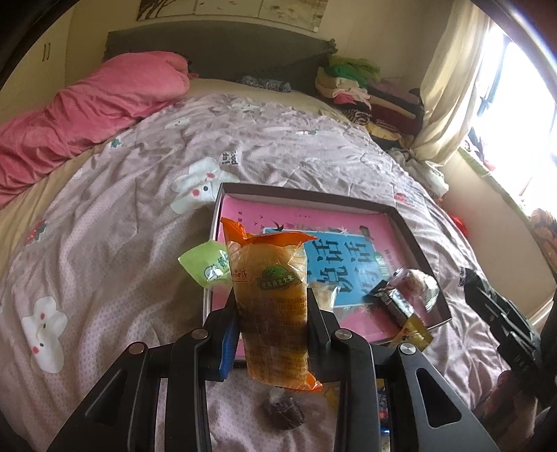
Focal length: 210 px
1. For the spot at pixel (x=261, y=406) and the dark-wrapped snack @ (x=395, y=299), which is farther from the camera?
the dark-wrapped snack @ (x=395, y=299)
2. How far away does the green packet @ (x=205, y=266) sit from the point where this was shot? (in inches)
~7.1 inches
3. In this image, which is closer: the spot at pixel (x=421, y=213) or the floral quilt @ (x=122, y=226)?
the floral quilt @ (x=122, y=226)
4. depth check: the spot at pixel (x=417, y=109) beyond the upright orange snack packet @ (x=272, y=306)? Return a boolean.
true
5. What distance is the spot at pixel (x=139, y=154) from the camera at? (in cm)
~35.2 centimeters
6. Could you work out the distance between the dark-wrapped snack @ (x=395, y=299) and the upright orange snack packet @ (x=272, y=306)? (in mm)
~196 millimeters
